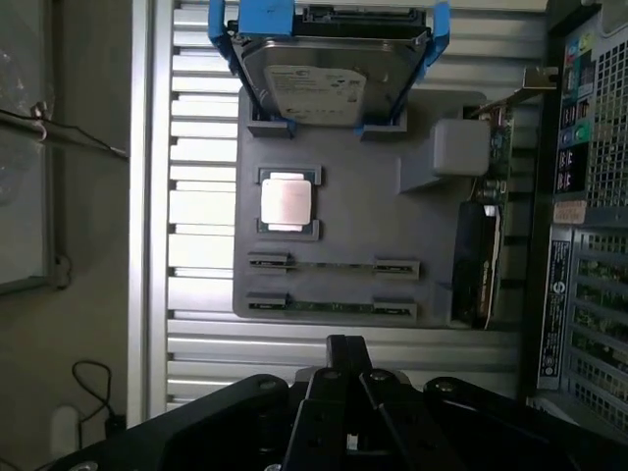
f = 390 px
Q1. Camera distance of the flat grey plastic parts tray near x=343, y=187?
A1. Approx. 33.9 cm

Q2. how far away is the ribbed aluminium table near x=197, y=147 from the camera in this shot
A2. Approx. 35.0 cm

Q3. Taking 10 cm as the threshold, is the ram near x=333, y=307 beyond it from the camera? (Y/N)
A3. Y

